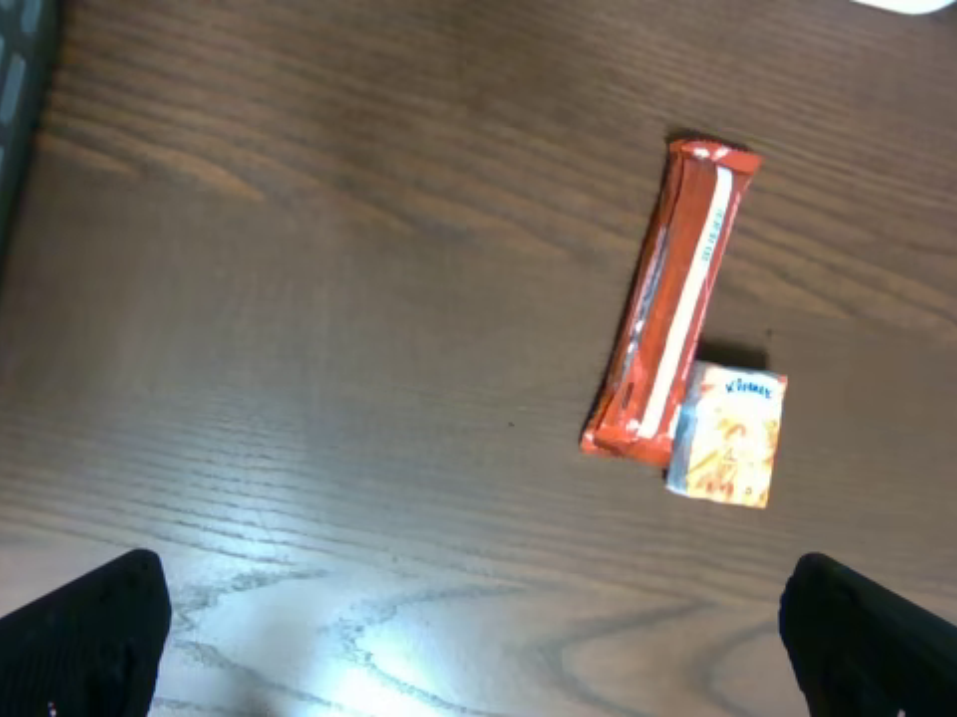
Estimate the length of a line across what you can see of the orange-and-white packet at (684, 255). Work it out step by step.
Physical size ≈ 17.9 cm
Endpoints: (624, 456), (719, 141)
Size in pixels = √((719 − 624)² + (456 − 141)²) = 329 px
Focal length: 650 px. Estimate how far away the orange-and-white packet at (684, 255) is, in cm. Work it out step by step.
Depth = focal length × physical size ÷ size in pixels = 650 × 17.9 ÷ 329 = 35.4 cm
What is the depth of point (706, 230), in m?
0.344
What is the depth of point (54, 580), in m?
0.311
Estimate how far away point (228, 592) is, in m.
0.328
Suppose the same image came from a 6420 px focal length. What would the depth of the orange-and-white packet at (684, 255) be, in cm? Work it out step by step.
Depth = focal length × physical size ÷ size in pixels = 6420 × 17.9 ÷ 329 = 349.3 cm
